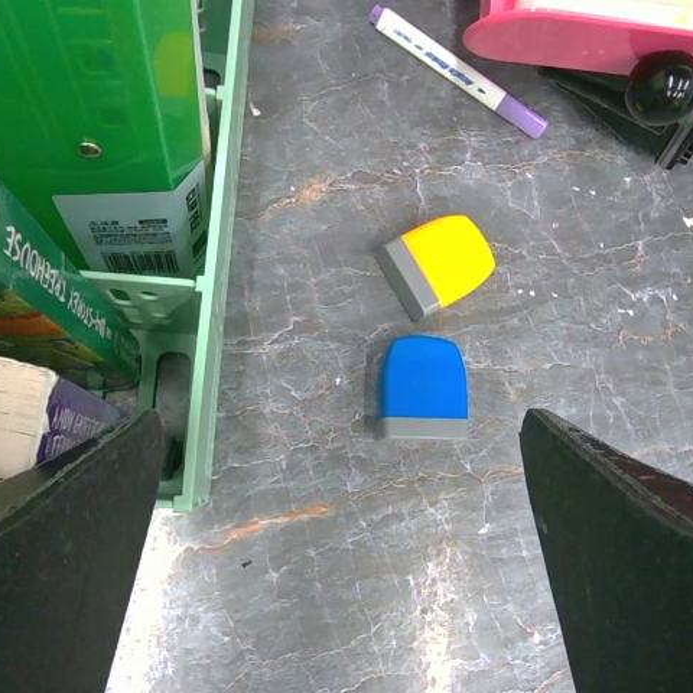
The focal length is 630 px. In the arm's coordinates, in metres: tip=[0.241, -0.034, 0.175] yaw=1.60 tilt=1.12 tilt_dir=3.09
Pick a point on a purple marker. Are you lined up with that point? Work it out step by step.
Purple marker: pixel (456, 72)
Going straight down, the gripper lands at: (292, 464)
Gap right in the image: about 0.093 m
Gap up in the image: about 0.223 m
Image right, in the arm's axes = (cos(yaw), sin(yaw)) = (cos(1.60), sin(1.60)) = (-0.029, 1.000)
Image up, in the arm's axes = (-sin(yaw), cos(yaw)) = (-1.000, -0.029)
Move = gap right * image right + gap up * image up = 0.093 * (-0.029, 1.000) + 0.223 * (-1.000, -0.029) = (-0.226, 0.087) m
Goal = tip + move = (0.241, -0.034) + (-0.226, 0.087) = (0.015, 0.053) m
Length of the move = sqrt((-0.226)^2 + 0.087^2) = 0.242 m
Lined up (within 0.02 m)? 0.242 >= 0.02, so no
